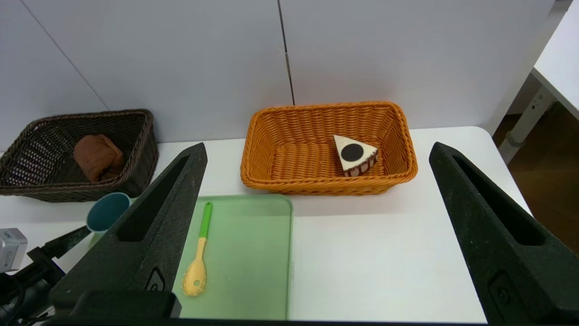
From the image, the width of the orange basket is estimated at 7 inches.
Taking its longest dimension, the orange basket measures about 12 inches.
